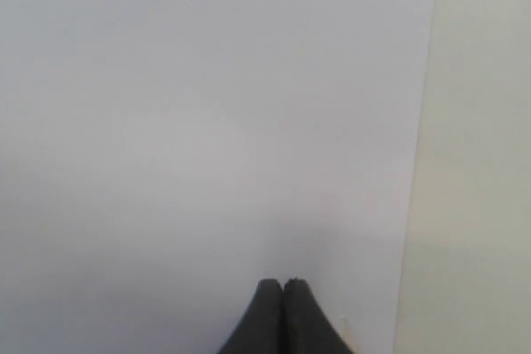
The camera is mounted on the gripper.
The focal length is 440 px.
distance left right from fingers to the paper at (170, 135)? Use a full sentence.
The lateral move that lines the hand up with the paper at (170, 135) is 3.8 cm left.
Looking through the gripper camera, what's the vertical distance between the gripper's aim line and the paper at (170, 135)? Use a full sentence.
In the gripper's frame, the paper at (170, 135) sits relative to its pointing line, up or down, at 3.9 cm up.
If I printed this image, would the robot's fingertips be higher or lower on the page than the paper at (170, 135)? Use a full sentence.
In the image, the robot's fingertips appear lower than the paper at (170, 135).
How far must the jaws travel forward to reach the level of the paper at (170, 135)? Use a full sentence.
Along where the gripper points, the separation between its tips and the paper at (170, 135) is 4.6 cm.
